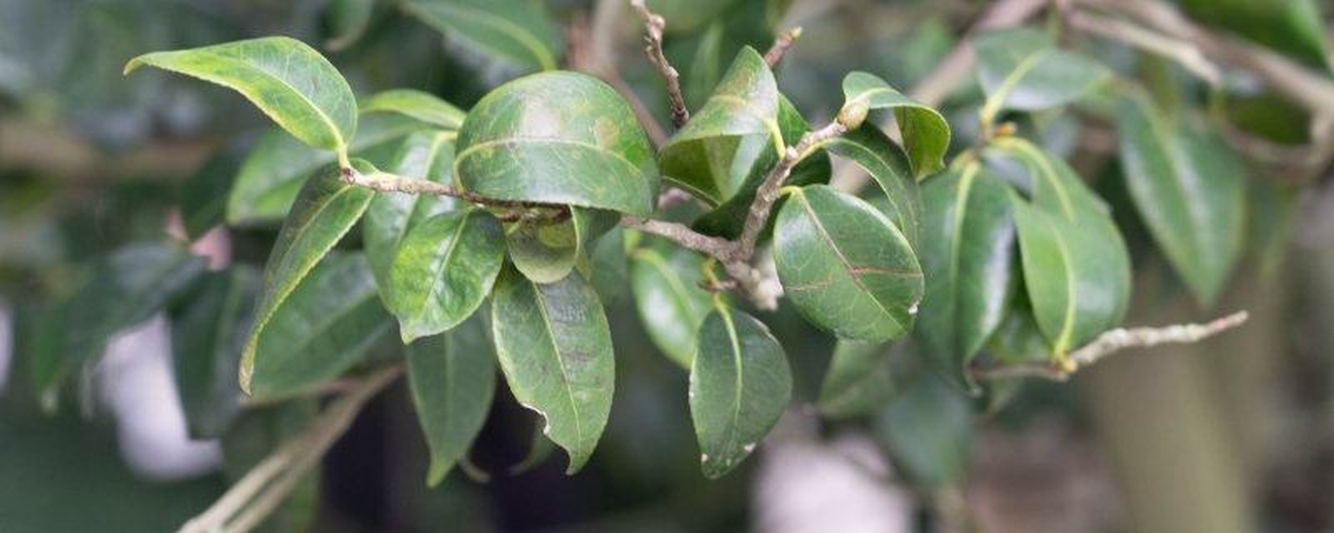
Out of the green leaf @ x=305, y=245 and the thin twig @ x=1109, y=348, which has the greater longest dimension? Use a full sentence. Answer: When the green leaf @ x=305, y=245 is compared to the thin twig @ x=1109, y=348, the one with the greater longest dimension is the thin twig.
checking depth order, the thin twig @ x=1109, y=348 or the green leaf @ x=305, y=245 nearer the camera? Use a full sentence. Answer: For the thin twig @ x=1109, y=348 versus the green leaf @ x=305, y=245, closer to the camera is the green leaf.
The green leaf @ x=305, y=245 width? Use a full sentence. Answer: The width across the green leaf @ x=305, y=245 works out to 2.7 cm.
